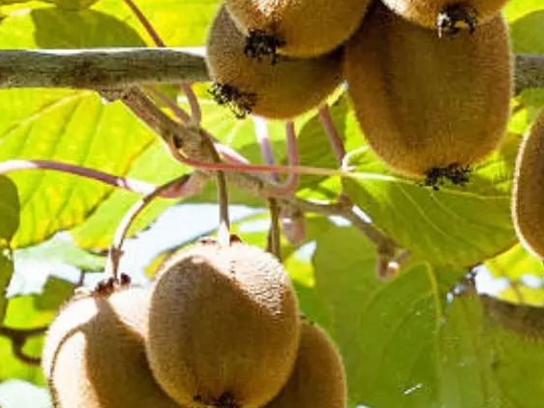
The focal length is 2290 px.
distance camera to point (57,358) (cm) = 69
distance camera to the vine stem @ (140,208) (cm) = 75
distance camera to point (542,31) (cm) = 81
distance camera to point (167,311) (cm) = 66
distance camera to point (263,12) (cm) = 59
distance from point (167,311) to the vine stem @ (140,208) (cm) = 9
